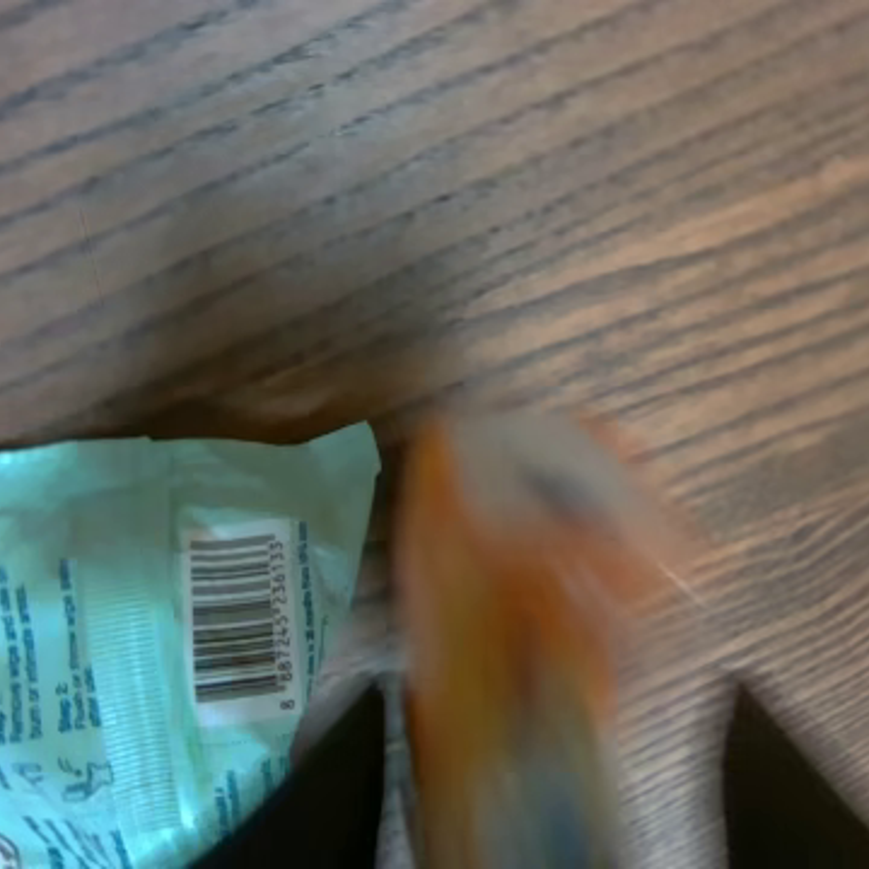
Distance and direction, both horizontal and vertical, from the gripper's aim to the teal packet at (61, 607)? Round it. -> Translate 0.07 m left and 0.00 m up.
